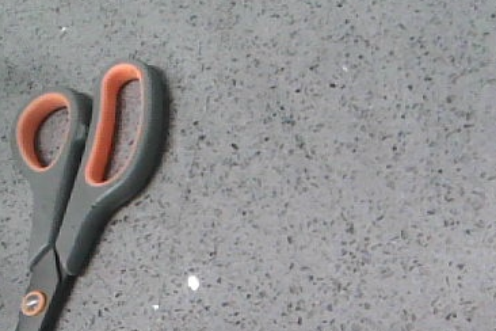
What's the overall length of the scissors handle located at column 100, row 193? Tell me briefly. Best guess, 3.4 inches.
Camera-to-scissors handle located at column 100, row 193 range? Answer in a sentence. It's 11.3 inches away.
